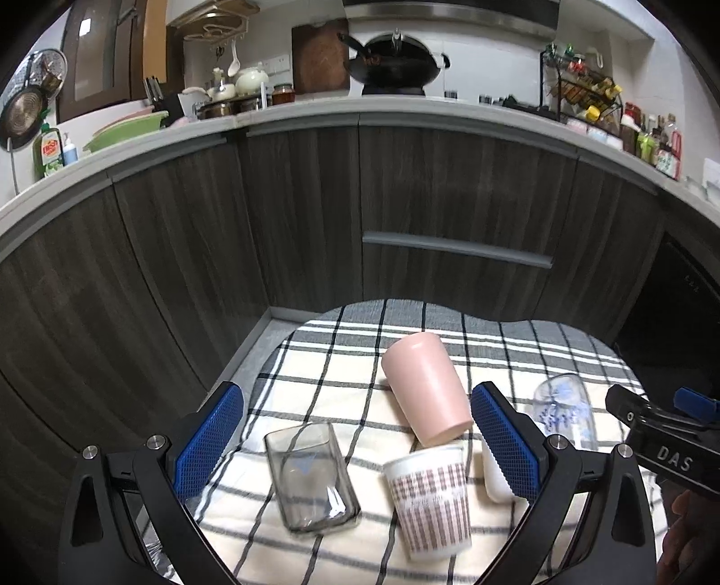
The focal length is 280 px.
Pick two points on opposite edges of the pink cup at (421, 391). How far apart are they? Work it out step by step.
True span ~ 6.8 cm
Edge pixels: (397, 404), (457, 374)
Span in pixels = sqrt((457 - 397)**2 + (404 - 374)**2) = 67 px
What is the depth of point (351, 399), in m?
0.309
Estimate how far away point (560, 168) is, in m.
0.513
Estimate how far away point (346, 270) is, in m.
0.895
